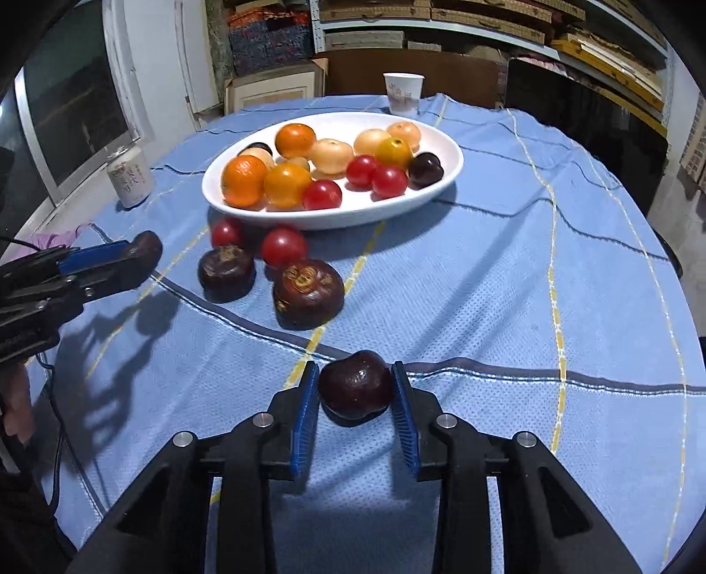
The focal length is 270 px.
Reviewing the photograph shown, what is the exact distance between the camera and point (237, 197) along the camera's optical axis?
0.195 m

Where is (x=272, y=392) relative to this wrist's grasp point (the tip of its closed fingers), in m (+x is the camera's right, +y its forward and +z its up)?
(-0.043, 0.001, -0.011)

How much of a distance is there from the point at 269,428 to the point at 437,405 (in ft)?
0.191

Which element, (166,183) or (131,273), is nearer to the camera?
(131,273)

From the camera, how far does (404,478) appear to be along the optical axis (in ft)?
0.329

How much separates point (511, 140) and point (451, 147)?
0.235m

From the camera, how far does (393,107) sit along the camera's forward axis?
405 mm

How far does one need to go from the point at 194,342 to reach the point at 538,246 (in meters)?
0.252

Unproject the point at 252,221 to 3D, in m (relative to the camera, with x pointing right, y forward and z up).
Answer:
(-0.071, 0.174, 0.055)

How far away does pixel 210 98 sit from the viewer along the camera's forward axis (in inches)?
43.49

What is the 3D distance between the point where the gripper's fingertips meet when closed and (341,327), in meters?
0.033

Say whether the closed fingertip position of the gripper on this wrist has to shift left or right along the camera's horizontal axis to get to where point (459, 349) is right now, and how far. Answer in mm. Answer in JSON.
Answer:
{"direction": "right", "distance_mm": 54}

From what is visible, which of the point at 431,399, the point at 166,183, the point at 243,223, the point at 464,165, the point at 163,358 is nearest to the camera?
the point at 431,399

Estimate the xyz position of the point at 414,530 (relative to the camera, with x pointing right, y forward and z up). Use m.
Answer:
(0.026, 0.084, -0.099)

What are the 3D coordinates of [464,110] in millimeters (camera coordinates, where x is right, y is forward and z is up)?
(237, 448, 413)

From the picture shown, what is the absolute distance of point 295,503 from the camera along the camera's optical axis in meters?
0.094

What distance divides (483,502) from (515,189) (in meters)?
0.295

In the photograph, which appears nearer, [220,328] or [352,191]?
[220,328]

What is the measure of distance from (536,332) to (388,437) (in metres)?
0.110

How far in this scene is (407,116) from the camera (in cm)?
41.0

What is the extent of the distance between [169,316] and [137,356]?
0.038 metres

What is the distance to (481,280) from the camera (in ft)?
0.532

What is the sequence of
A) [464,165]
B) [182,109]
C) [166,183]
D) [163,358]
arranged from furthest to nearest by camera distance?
[182,109] > [166,183] > [464,165] > [163,358]

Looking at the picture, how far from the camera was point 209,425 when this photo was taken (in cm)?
11.7

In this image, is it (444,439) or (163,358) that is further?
(163,358)

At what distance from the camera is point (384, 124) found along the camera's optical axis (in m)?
0.296

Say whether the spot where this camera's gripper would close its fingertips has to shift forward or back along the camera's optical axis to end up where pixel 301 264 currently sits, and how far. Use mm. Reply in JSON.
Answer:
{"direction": "forward", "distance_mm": 27}
